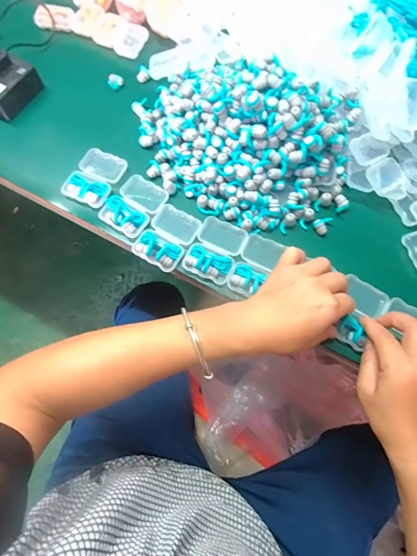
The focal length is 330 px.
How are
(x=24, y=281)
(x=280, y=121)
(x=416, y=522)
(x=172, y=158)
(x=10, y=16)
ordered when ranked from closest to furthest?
(x=416, y=522)
(x=280, y=121)
(x=172, y=158)
(x=10, y=16)
(x=24, y=281)

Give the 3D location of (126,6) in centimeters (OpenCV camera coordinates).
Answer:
(-12.8, -42.2, 50.7)

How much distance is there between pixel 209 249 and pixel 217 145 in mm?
125

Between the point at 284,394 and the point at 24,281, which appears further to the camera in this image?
the point at 24,281

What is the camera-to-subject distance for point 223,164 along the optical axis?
1.289 feet

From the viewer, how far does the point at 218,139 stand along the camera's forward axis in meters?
0.388

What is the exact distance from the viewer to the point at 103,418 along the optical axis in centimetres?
45.2

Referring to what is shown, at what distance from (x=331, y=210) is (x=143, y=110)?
0.924 feet

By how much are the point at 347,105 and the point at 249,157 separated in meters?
0.141

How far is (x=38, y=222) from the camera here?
1.215m

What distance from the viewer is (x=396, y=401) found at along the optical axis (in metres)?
0.289

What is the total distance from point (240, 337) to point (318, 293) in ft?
0.269

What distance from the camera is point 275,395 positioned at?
2.794 ft

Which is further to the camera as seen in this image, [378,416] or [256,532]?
[256,532]

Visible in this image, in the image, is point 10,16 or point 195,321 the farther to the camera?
point 10,16

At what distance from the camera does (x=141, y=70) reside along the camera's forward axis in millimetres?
468

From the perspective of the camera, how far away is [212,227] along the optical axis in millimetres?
401

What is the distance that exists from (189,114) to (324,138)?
0.164 meters

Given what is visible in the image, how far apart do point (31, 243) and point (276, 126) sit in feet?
3.609

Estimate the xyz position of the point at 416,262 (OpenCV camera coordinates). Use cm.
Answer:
(25.1, -1.9, 39.4)

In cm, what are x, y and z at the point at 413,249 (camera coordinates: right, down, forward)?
(24.8, -3.4, 39.4)

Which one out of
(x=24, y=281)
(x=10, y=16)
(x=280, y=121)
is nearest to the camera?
(x=280, y=121)

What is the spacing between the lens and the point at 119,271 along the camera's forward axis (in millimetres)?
1175
